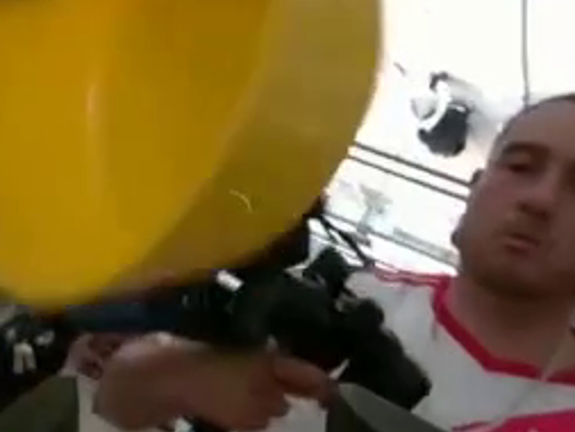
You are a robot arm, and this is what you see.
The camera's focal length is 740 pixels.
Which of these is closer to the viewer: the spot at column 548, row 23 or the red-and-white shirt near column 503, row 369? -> The red-and-white shirt near column 503, row 369 is closest.
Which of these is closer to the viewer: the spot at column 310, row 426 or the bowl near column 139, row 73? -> The bowl near column 139, row 73 is closest.
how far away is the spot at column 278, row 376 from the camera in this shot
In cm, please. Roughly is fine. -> Its depth is about 66 centimeters.
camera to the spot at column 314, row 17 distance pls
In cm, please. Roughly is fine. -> 15 centimeters or so.
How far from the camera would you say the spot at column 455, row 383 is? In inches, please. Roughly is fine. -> Roughly 33 inches from the viewpoint.
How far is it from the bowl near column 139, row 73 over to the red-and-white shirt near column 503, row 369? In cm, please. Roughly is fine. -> Approximately 73 centimeters.
